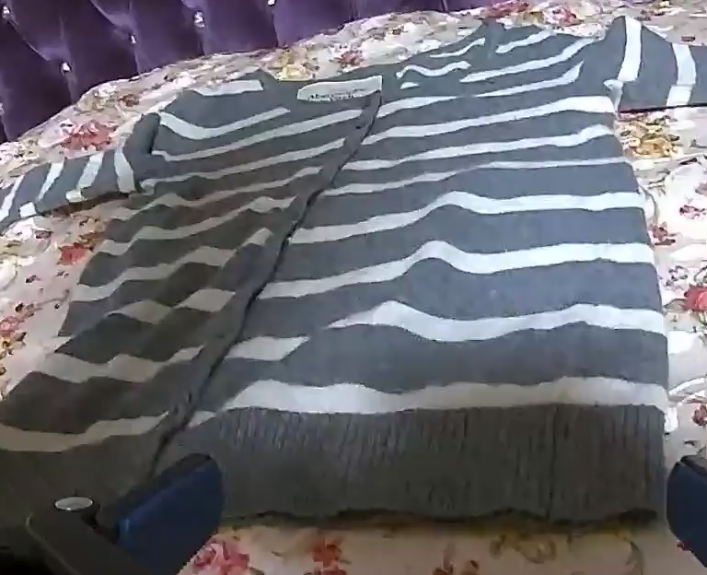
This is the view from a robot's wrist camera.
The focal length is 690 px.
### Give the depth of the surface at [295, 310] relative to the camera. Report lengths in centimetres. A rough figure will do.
30 cm

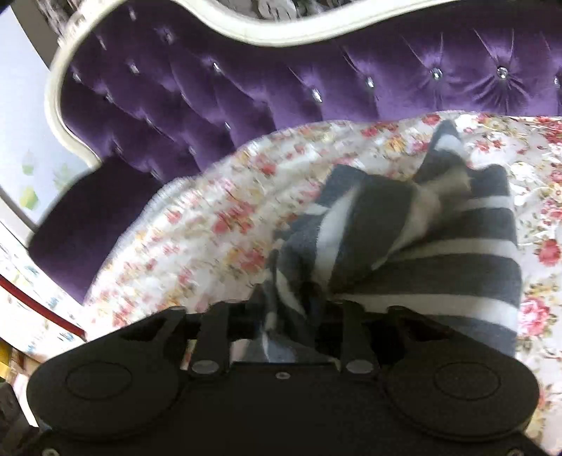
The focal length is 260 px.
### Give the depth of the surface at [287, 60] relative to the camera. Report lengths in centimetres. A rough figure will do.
34 cm

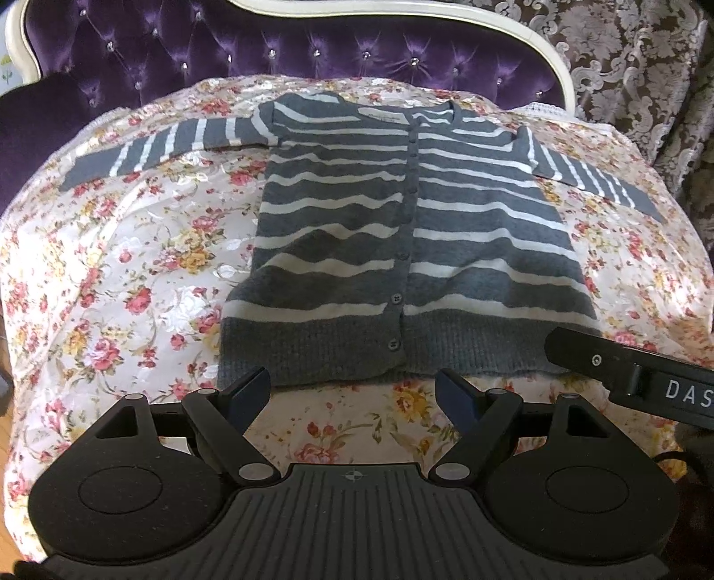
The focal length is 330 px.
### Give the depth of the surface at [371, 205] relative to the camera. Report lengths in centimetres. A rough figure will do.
28 cm

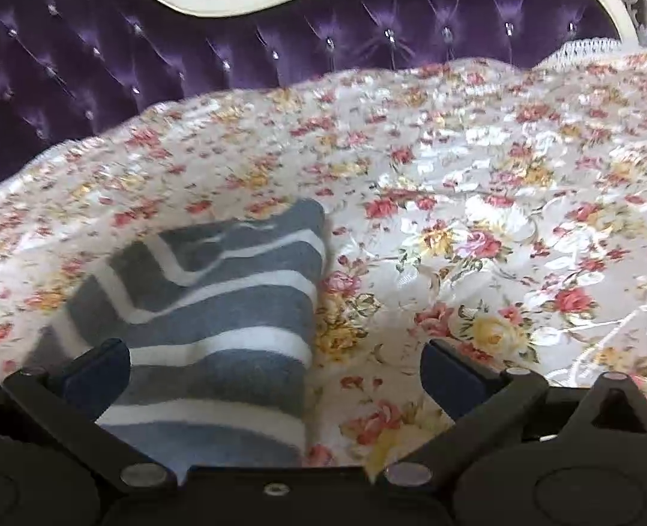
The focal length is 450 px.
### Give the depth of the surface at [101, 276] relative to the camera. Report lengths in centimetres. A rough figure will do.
27 cm

